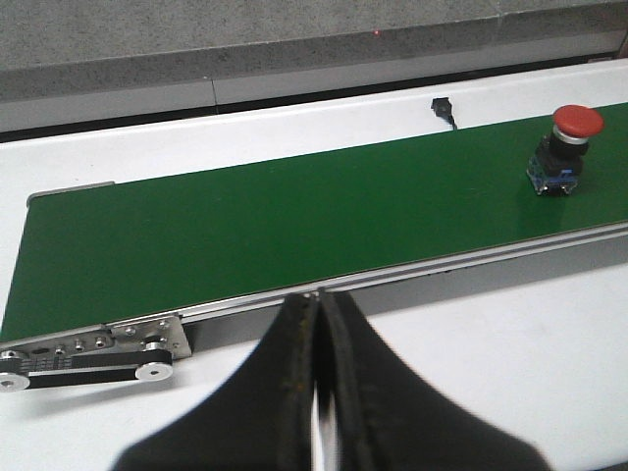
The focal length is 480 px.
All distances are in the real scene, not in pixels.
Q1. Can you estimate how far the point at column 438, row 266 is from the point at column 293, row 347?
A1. roughly 12.9 inches

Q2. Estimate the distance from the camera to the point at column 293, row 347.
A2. roughly 3.4 inches

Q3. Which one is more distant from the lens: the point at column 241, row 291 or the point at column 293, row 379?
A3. the point at column 241, row 291

